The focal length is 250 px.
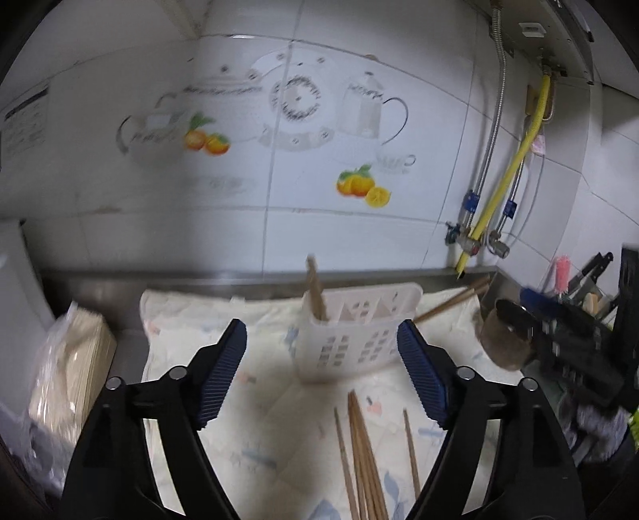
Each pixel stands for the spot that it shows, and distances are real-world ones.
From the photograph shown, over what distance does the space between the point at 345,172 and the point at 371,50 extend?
0.663 feet

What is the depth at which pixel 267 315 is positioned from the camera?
0.386m

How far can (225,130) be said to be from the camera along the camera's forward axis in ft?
0.900

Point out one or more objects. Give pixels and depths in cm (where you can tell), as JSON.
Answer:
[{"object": "pale cloth", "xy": [260, 400], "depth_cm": 30.7}, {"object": "white slotted utensil holder", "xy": [360, 324], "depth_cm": 29.3}, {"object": "metal cup", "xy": [507, 340], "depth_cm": 38.5}, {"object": "wooden chopstick", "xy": [316, 292], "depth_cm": 23.1}, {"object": "pink brush", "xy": [563, 276]}]

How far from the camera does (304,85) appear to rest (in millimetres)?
270

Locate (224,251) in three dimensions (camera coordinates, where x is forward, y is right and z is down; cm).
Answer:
(36.6, -15.3, -1.1)

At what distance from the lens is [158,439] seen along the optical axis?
200 millimetres

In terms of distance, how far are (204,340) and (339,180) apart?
0.337m

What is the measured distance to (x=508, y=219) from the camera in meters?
0.528

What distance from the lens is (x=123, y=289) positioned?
1.005 ft

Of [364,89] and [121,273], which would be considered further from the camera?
[121,273]

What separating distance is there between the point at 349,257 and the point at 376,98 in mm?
274

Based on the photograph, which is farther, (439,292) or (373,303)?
(439,292)

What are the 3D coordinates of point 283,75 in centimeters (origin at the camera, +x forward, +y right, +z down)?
(25.6, -5.1, -24.0)

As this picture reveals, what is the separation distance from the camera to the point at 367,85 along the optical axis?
289 mm

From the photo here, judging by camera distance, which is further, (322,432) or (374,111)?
(374,111)

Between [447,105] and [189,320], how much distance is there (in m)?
0.569

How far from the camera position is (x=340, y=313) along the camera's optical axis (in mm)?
357
